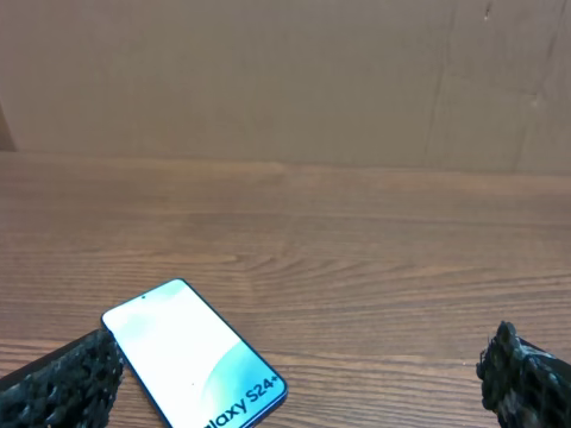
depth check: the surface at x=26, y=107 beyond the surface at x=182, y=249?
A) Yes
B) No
A) Yes
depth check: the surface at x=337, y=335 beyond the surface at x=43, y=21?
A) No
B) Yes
A) No
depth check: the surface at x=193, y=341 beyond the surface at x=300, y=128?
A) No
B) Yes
A) No
